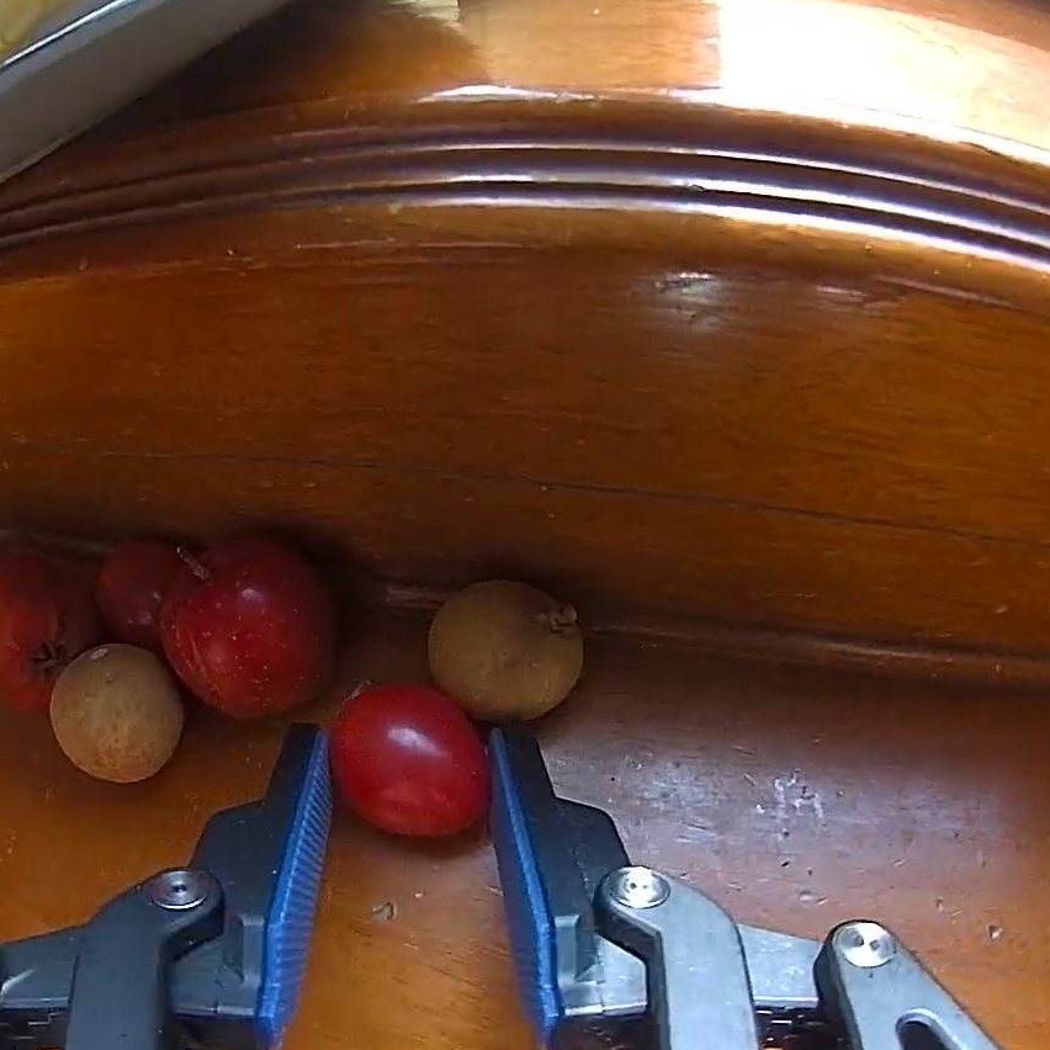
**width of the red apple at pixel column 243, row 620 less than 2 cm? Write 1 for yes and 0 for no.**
0

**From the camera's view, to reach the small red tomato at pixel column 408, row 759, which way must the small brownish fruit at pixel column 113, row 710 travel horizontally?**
right

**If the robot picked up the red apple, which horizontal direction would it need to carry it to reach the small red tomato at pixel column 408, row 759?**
right

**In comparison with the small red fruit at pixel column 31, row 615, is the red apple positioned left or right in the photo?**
right

